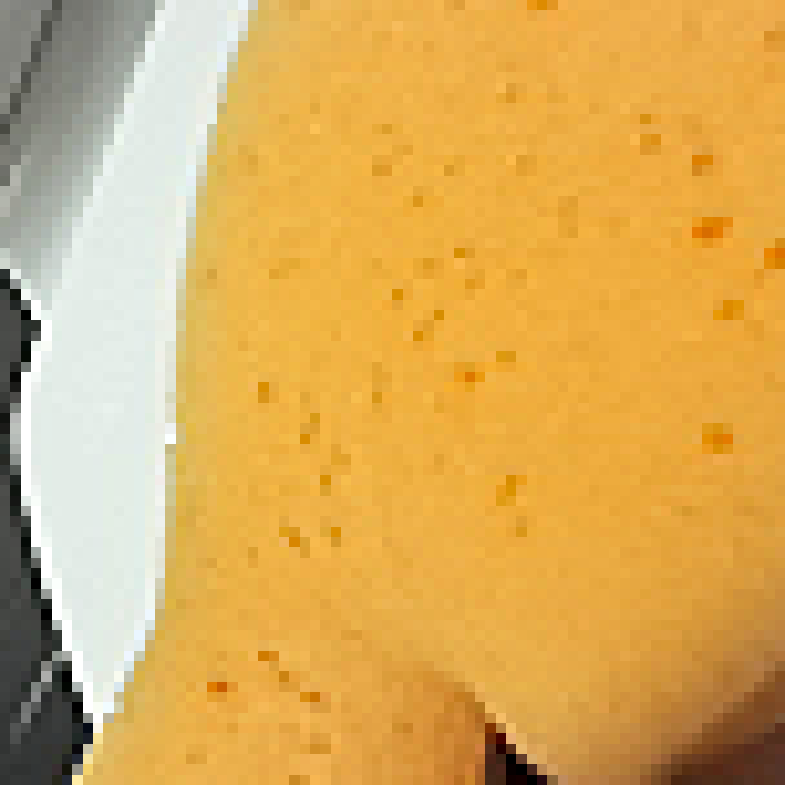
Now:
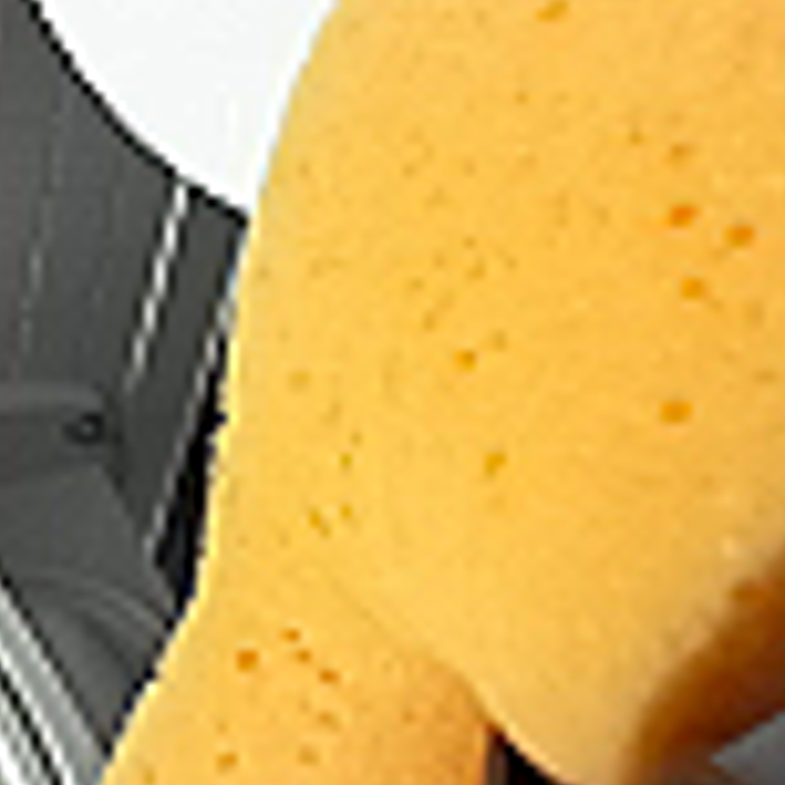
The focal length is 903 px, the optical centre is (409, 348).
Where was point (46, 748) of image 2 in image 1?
out of view
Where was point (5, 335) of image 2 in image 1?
out of view
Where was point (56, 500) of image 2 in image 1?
out of view
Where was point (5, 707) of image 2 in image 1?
out of view
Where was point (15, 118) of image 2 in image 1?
out of view
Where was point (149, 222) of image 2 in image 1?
hidden
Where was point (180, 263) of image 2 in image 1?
hidden
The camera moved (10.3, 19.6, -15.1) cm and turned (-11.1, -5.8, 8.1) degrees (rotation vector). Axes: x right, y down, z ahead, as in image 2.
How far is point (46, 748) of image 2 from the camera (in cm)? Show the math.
In image 1: out of view, so can't triangulate
Depth ≈ 70.5 cm
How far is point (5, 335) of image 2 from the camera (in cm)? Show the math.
In image 1: out of view, so can't triangulate
Depth ≈ 98.8 cm
